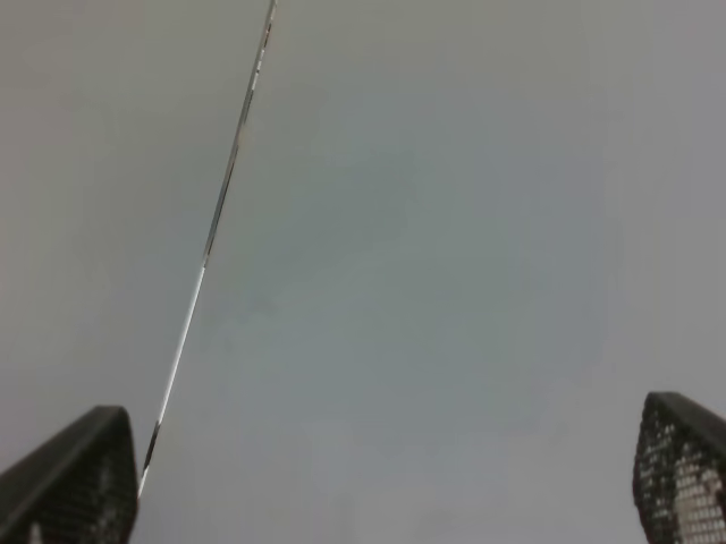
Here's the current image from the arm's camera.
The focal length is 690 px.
Operator: What's the depth to the surface at (48, 294)? (in centimeters)
Robot: 49.3 cm
Operator: what depth is the surface at (208, 115) at
(in centimeters)
Robot: 49.7 cm
Operator: What's the camera's distance to the surface at (529, 487)? (in centimeters)
Robot: 49.6 cm
Operator: Tell me the distance from the viewpoint to the surface at (191, 60). (in centimeters)
Robot: 49.6 cm
Operator: Depth reading at the surface at (366, 236)? (in centimeters)
Robot: 49.8 cm
